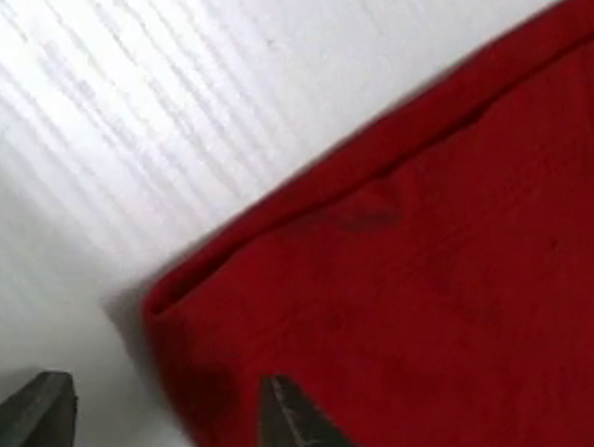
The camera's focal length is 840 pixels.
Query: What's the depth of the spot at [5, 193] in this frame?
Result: About 5.3 in.
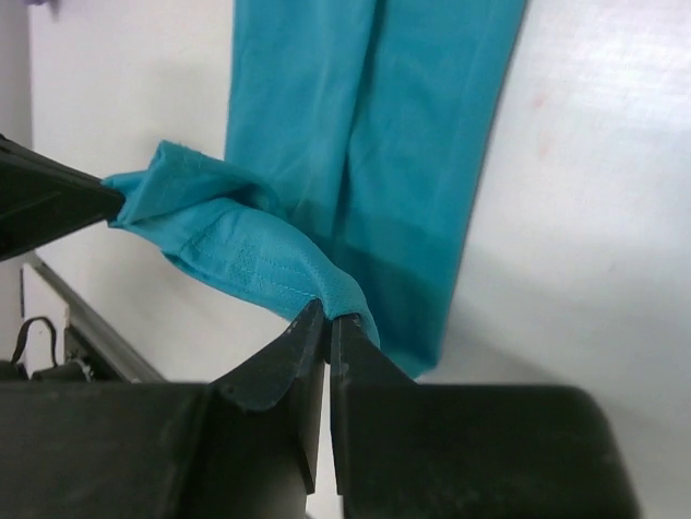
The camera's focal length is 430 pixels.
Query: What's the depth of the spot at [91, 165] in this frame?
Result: About 19.7 in.
